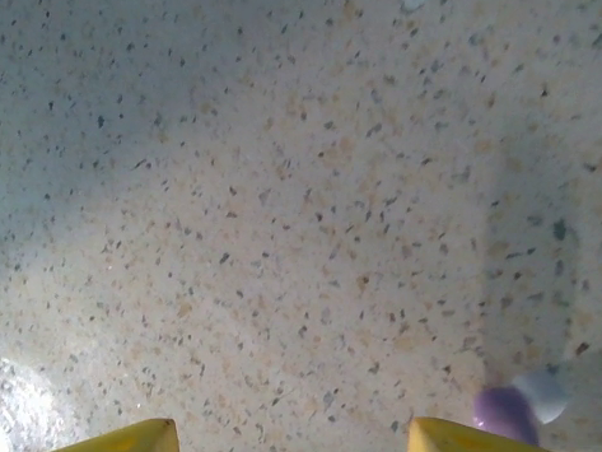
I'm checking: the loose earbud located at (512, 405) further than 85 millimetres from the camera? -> Yep.
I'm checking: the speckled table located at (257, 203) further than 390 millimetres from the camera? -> Nope.
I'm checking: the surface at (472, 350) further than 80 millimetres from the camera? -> Yep.
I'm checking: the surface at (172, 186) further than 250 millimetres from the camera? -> Nope.
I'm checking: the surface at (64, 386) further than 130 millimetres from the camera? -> Yep.
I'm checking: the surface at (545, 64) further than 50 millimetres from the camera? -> Yep.
